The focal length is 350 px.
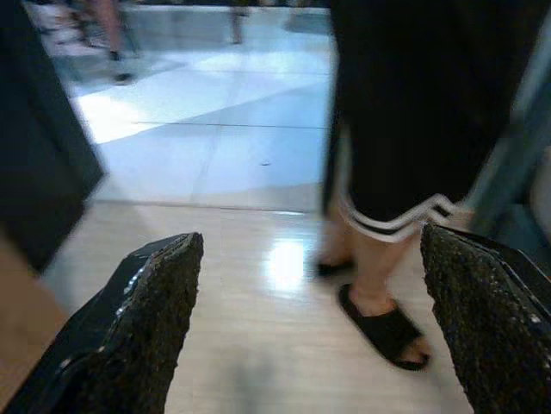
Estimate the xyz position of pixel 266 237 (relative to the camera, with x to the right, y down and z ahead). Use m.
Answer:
(-0.031, 0.089, 1.014)

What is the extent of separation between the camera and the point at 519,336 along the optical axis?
0.203 feet

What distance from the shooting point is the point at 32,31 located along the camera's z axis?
897mm

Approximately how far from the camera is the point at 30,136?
2.906ft

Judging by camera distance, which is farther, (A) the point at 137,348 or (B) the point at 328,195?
(B) the point at 328,195

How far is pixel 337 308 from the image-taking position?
865mm

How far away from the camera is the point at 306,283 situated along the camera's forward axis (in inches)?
35.87

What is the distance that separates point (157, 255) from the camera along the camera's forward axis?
0.081 meters

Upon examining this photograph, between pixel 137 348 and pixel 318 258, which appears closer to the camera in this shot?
pixel 137 348

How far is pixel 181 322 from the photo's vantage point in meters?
0.089

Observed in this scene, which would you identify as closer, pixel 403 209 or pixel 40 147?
pixel 403 209

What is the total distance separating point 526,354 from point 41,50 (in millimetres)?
1176

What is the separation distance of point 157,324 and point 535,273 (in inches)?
3.05

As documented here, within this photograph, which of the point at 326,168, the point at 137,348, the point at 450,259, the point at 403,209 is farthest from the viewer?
the point at 326,168

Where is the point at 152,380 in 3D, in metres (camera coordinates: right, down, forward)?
(-0.026, 0.036, 0.072)

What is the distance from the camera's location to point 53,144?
95.5 cm

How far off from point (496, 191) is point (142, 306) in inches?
40.92

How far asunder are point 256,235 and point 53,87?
0.691 meters

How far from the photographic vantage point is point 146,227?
103.6cm

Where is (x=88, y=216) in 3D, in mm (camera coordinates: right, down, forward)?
(-574, 28, 1060)

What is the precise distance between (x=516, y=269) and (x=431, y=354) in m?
0.840

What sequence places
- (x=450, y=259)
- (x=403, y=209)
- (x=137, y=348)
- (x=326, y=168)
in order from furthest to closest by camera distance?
(x=326, y=168), (x=403, y=209), (x=450, y=259), (x=137, y=348)
